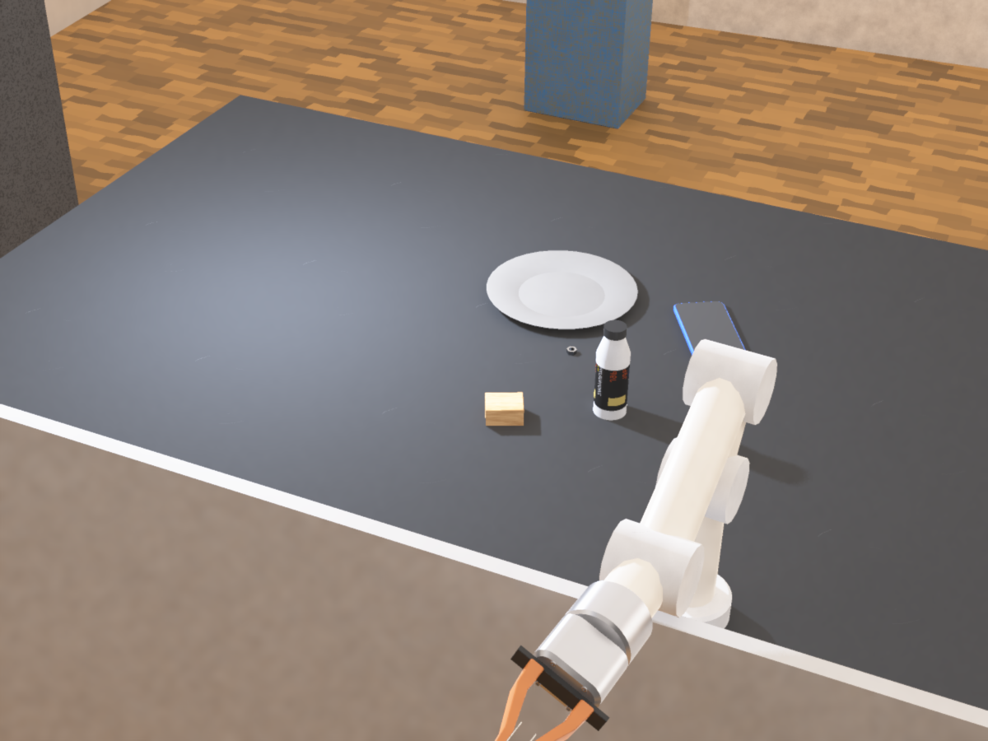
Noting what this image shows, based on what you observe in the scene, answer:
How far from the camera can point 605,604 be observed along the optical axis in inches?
51.20

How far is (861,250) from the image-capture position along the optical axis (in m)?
2.35

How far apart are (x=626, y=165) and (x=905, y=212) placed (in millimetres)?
858

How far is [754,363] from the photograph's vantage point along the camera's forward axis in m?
1.51

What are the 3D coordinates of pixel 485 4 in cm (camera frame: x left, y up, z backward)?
(3.4, 143.1, -574.0)

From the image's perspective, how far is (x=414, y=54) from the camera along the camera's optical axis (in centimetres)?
531.5

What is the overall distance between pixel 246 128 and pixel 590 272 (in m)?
0.80

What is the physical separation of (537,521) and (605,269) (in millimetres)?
600

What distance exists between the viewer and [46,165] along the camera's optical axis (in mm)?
3765

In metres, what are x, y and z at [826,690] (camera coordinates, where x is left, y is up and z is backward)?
(-0.307, -0.295, -1.354)

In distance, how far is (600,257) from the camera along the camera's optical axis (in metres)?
2.30

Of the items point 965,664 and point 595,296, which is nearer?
point 965,664

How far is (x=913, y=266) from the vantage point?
2.31 meters

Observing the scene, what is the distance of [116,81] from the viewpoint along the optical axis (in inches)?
200.57

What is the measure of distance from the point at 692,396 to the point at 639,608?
0.30m

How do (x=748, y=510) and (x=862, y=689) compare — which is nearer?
(x=862, y=689)

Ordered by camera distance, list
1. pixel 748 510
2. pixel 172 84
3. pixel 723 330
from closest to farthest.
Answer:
pixel 748 510
pixel 723 330
pixel 172 84
